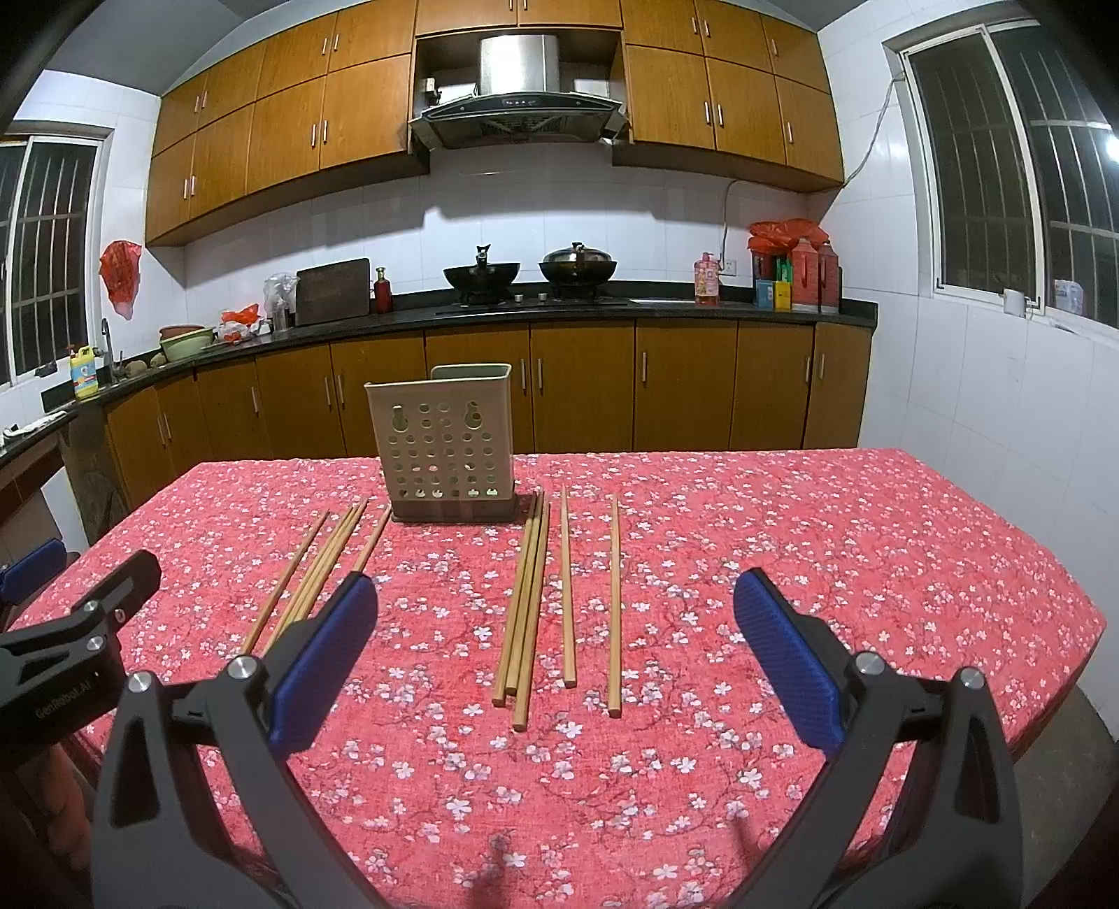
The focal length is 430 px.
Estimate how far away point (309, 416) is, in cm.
150.3
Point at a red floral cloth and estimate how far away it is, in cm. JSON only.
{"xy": [585, 809], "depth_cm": 15.6}
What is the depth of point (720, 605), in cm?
29.0
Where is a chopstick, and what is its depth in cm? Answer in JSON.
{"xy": [312, 531], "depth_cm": 38.8}
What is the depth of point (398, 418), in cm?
37.4
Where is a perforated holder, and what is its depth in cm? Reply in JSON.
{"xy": [445, 431], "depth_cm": 37.9}
